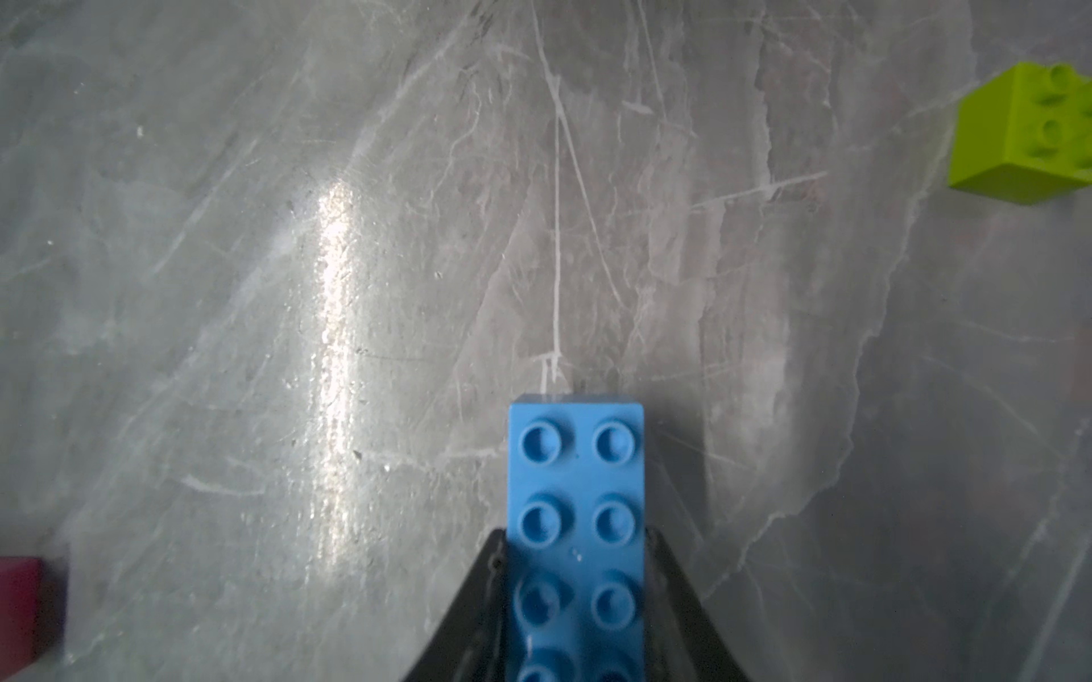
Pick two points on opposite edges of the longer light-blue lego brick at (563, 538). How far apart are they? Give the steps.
Real size: about 3.0 cm
Edge pixels: (507, 538), (644, 539)
Size in the image = sqrt((644 - 507)^2 + (539 - 538)^2) = 137 px
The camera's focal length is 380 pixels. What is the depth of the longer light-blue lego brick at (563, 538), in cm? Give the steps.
Distance from the camera = focal length * real size / size in the image = 380 * 3.0 / 137 = 8.3 cm
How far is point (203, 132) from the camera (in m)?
0.13
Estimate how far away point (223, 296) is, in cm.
12.9
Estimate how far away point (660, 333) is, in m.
0.13
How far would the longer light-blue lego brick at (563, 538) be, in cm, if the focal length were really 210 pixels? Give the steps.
Distance from the camera = focal length * real size / size in the image = 210 * 3.0 / 137 = 4.6 cm
